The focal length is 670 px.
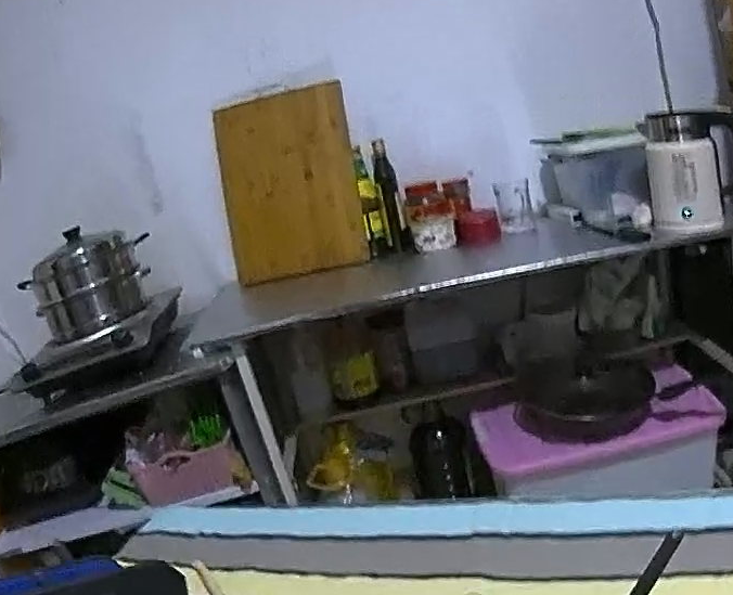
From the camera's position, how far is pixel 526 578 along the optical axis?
425mm

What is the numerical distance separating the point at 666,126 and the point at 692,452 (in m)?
0.69

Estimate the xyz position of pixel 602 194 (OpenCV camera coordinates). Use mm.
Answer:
(507, -245, 1410)

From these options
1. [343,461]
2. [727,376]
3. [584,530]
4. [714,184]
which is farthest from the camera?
[343,461]

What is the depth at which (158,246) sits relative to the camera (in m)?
1.62

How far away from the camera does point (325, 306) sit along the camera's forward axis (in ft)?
4.03

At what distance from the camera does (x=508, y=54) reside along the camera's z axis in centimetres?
153.9

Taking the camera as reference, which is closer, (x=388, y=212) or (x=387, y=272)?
(x=387, y=272)

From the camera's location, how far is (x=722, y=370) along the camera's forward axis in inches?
52.48

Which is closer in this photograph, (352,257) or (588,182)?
(588,182)

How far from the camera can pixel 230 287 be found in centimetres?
164.0

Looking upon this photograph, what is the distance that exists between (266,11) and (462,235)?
0.73 metres

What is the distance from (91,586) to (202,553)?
0.47 m

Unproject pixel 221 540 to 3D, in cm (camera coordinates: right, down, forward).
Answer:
(-14.0, 21.9, 58.4)

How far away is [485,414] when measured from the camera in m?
1.52

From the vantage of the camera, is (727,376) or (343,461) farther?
(343,461)

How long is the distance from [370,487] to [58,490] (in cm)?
74.7

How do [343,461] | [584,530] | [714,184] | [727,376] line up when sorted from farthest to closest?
[343,461], [727,376], [714,184], [584,530]

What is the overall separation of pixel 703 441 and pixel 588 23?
104.9cm

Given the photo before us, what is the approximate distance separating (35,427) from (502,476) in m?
0.95

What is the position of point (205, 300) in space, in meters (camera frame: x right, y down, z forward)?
(-0.402, -0.004, 1.651)

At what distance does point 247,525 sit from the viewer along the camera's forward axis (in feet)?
1.97

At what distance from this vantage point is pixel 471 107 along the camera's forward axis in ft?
5.14
